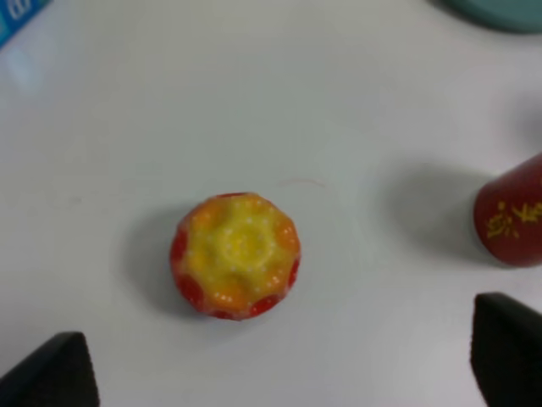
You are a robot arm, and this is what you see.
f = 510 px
How wide does the toy fruit measure? (in cm)
About 6.7 centimeters across.
How far is the toy fruit from where the picture was taken? (in cm)
24.0 centimeters from the camera.
Find the depth of the soda can. (in cm)
About 30.3 centimeters.
